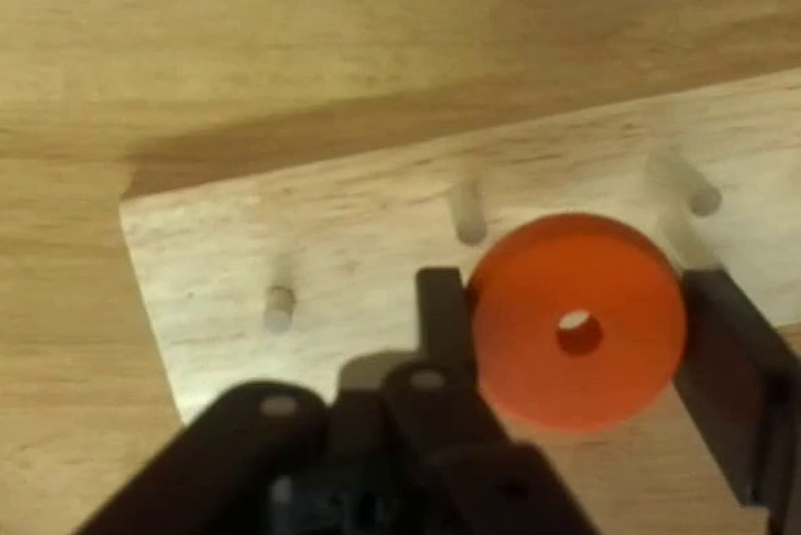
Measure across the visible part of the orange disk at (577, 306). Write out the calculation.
Real span ≈ 3.6 cm
Edges: (570, 213), (588, 432)
Span in the image = √((588 − 570)² + (432 − 213)²) = 220 px
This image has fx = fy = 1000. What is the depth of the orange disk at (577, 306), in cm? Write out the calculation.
Depth = focal length × real span / span in the image = 1000 × 3.6 / 220 = 16.4 cm
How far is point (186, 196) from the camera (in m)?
0.195
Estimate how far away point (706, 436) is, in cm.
15.5
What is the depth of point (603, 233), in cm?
15.8
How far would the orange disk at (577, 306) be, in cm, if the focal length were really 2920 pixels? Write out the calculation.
Depth = focal length × real span / span in the image = 2920 × 3.6 / 220 = 47.8 cm
